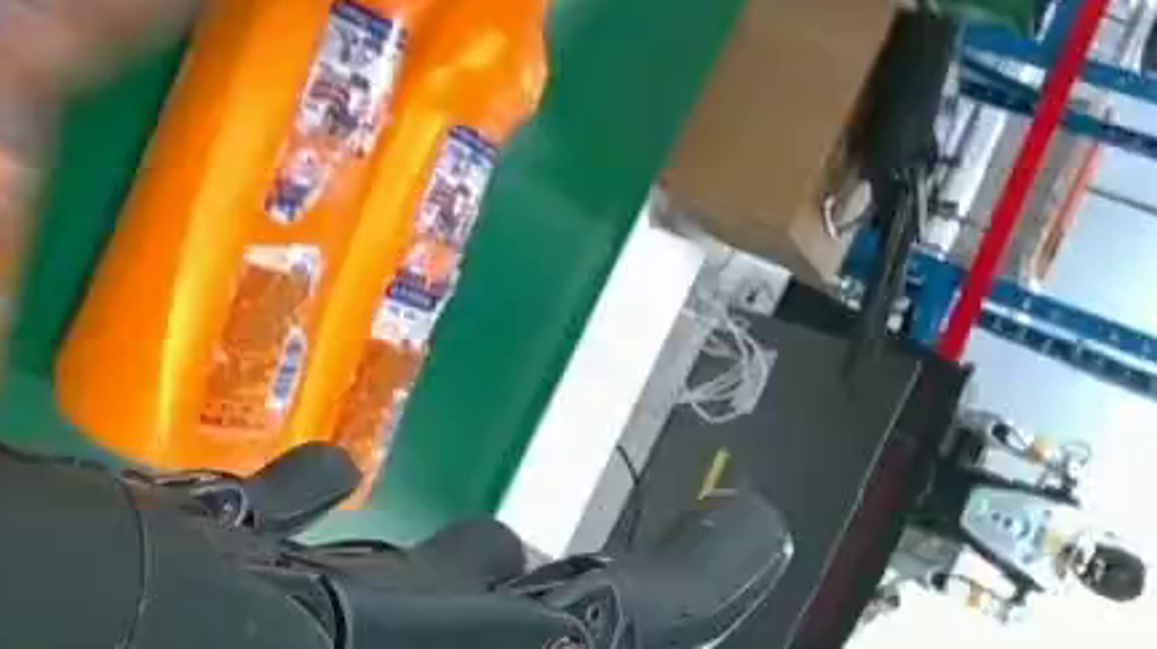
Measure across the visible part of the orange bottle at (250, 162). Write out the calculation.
Actual size ≈ 7.5 cm
Edge pixels: (158, 129), (359, 202)
Size in the image = √((359 - 158)² + (202 - 129)²) = 214 px
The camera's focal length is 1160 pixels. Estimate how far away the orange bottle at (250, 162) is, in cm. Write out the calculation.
Distance from the camera = focal length · actual size / size in the image = 1160 · 7.5 / 214 = 40.7 cm
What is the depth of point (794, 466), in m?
1.032
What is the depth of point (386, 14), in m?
0.417
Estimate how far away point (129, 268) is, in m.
0.397
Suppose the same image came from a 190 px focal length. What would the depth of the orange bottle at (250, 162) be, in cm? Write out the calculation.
Distance from the camera = focal length · actual size / size in the image = 190 · 7.5 / 214 = 6.7 cm
